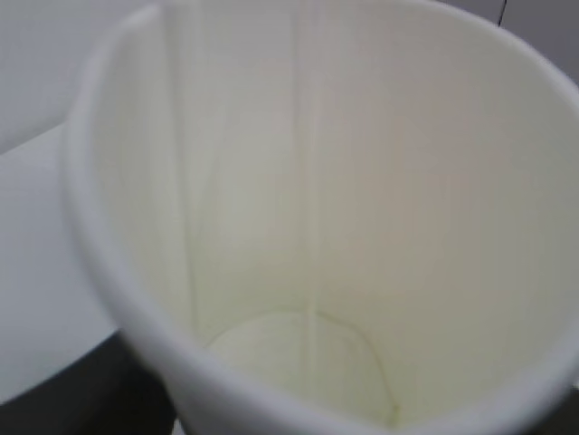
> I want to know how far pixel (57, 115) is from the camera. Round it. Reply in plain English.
I'd estimate 19 inches.
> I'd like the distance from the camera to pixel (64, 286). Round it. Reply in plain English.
12 inches, roughly.
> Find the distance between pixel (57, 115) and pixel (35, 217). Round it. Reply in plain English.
I'd say 6 inches.
